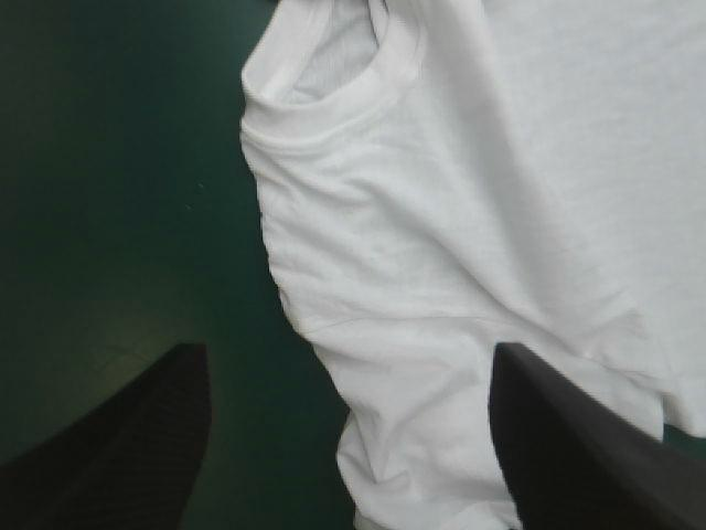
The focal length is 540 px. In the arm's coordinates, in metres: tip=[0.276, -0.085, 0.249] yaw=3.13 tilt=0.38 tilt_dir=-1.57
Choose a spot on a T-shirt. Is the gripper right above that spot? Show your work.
T-shirt: pixel (441, 221)
Where the gripper would land: (352, 302)
Gap right in the image ≈ 0.049 m
Gap up in the image ≈ 0.042 m
Image right, in the arm's axes = (cos(yaw), sin(yaw)) = (cos(3.13), sin(3.13)) = (-1.000, 0.012)
Image up, in the arm's axes = (-sin(yaw), cos(yaw)) = (-0.012, -1.000)
Move = gap right · image right + gap up · image up = 0.049 · (-1.000, 0.012) + 0.042 · (-0.012, -1.000) = (-0.050, -0.041) m
New position = tip + move = (0.276, -0.085) + (-0.050, -0.041) = (0.226, -0.126) m
Length of the move = √((-0.050)² + (-0.041)²) = 0.065 m
Lined up (within 0.02 m)? 0.065 ≥ 0.02, so no
